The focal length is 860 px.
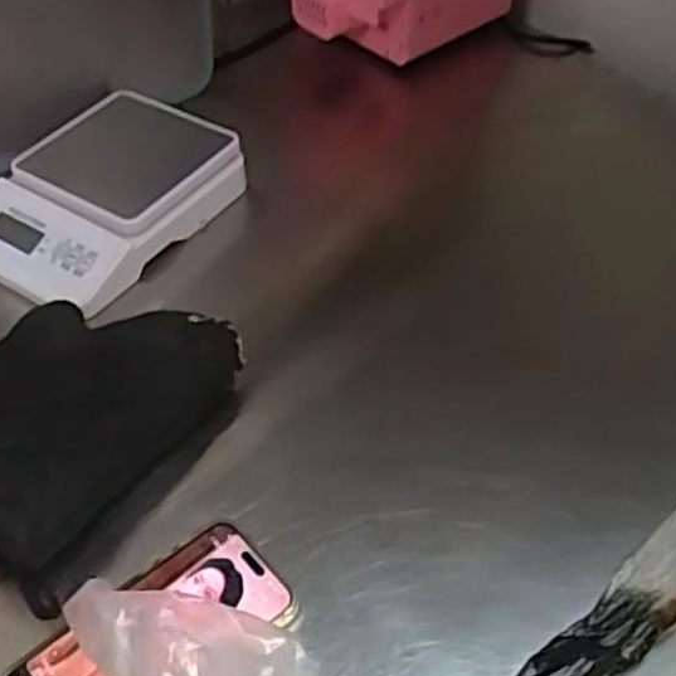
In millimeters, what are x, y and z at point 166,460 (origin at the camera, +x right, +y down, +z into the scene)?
(-113, 81, 562)

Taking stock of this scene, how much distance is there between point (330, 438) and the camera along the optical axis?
3.873 feet

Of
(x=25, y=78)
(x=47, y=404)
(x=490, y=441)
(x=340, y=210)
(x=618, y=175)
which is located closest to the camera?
(x=47, y=404)

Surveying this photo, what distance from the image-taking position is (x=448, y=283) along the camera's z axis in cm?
107.4

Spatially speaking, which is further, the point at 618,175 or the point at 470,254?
the point at 470,254

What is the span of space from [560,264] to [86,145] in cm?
56.5

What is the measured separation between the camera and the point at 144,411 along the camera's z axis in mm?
570

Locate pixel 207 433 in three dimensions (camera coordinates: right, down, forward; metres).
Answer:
(-0.092, 0.067, 0.596)

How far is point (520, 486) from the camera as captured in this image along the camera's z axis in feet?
3.803

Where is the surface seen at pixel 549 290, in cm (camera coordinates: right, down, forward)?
(25.5, -5.7, 104.5)

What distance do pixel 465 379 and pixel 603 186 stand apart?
312mm

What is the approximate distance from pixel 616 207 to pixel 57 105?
596mm

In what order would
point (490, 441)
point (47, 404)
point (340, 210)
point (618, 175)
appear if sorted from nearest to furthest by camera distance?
point (47, 404) < point (618, 175) < point (340, 210) < point (490, 441)

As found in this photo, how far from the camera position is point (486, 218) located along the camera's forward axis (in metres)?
1.011

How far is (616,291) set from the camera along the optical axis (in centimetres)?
101.6

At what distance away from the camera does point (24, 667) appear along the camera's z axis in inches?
18.62

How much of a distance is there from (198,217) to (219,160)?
0.168ft

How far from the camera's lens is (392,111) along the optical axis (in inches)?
36.50

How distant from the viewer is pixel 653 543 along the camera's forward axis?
510mm

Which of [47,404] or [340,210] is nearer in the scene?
[47,404]

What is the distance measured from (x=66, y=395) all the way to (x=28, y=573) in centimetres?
12.2

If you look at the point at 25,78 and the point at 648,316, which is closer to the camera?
the point at 25,78

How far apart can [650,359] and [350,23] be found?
0.530m
